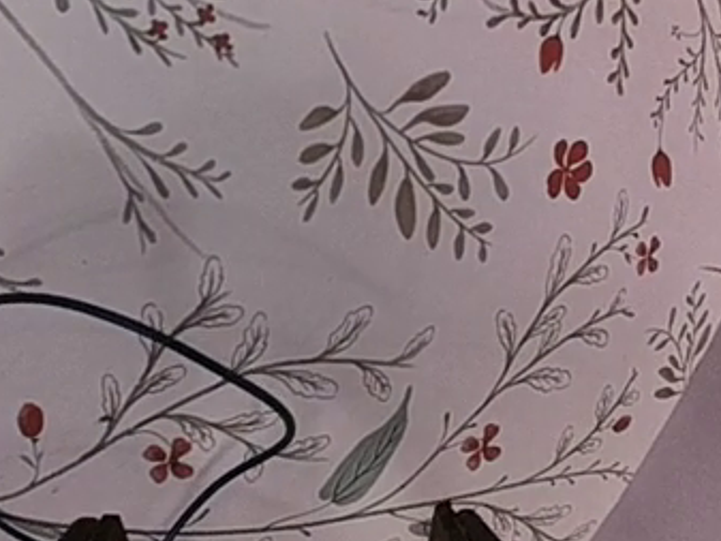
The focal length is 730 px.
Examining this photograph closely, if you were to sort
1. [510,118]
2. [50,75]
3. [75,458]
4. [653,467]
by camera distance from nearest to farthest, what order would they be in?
[50,75]
[75,458]
[510,118]
[653,467]

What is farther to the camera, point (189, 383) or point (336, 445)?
point (336, 445)

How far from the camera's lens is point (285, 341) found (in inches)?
6.44

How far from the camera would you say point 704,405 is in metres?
0.277

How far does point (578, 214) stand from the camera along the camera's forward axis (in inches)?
7.67

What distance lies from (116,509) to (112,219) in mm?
68

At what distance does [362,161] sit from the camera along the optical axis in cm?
16.1

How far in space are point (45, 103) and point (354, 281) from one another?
0.258 ft

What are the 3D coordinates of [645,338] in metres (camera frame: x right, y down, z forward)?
(0.091, 0.023, 0.222)

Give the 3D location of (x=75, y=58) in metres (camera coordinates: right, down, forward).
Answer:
(-0.054, -0.040, 0.128)

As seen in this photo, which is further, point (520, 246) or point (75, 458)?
point (520, 246)

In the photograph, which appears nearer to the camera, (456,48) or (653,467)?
(456,48)

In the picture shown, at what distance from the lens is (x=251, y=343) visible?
0.160 meters

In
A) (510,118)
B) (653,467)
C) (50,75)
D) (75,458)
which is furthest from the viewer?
(653,467)

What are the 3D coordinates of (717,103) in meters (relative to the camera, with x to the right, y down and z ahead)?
(0.117, -0.050, 0.214)

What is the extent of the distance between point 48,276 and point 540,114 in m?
0.124

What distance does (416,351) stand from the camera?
181 millimetres

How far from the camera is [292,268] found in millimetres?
160

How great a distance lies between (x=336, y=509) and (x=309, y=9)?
123 millimetres

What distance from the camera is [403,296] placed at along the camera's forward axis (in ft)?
0.573

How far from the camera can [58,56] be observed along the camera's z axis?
12.6cm

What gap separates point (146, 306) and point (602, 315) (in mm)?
131

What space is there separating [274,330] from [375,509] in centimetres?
6.2
